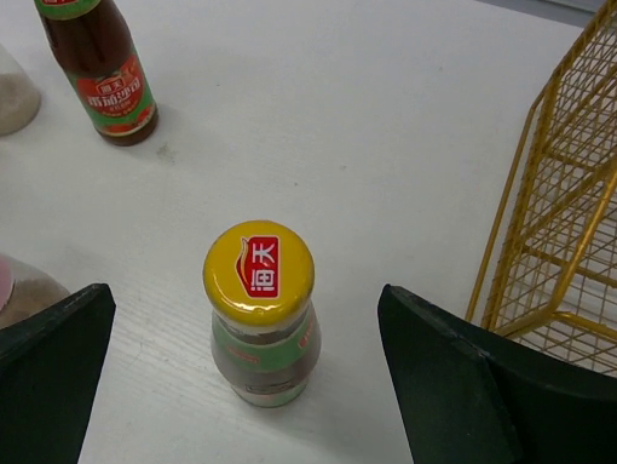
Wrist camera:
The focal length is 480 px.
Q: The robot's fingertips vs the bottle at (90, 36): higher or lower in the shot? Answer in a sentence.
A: In the shot, the robot's fingertips appear lower than the bottle at (90, 36).
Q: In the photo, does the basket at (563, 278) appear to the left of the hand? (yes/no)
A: no
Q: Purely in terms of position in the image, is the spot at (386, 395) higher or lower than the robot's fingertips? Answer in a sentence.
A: The spot at (386, 395) is lower in the image.
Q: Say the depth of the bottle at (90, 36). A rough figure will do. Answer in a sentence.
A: Seen from the camera, the bottle at (90, 36) lies at a depth of 11in.
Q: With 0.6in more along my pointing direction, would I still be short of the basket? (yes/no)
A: yes
